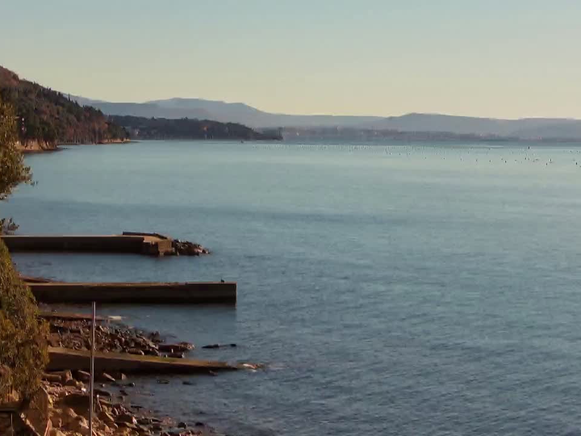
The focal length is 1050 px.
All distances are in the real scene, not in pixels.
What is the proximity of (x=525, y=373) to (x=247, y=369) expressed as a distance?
10.8 meters

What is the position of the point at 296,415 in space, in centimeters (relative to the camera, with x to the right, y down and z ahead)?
(19, 654, 3500)

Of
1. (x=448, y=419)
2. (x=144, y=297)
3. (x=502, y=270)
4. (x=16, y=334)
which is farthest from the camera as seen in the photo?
(x=502, y=270)

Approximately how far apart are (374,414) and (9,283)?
1307 centimetres

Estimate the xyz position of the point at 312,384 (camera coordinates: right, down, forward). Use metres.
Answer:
(0.81, 6.14, 38.84)

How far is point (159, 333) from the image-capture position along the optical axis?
4737 centimetres

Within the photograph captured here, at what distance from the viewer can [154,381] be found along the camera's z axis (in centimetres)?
3832

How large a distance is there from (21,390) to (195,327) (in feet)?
70.0

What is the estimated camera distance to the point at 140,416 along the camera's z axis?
33725 mm

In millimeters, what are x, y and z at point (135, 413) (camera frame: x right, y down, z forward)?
(-5016, 6327, 34135)

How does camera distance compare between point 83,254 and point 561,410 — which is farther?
point 83,254

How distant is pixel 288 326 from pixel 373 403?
13470mm

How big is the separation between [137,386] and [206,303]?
17035mm

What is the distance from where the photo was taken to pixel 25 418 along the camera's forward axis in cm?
2515

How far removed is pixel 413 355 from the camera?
43372 millimetres

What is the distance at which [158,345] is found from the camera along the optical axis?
44.2m

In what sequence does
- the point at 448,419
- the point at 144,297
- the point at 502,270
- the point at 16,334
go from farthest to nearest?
the point at 502,270, the point at 144,297, the point at 448,419, the point at 16,334

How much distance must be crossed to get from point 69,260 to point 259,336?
27.3m

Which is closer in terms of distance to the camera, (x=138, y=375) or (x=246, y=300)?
(x=138, y=375)

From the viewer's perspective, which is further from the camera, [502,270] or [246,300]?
[502,270]

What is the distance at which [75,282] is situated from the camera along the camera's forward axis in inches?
2305

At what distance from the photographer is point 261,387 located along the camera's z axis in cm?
3817

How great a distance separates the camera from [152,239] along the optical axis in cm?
7577
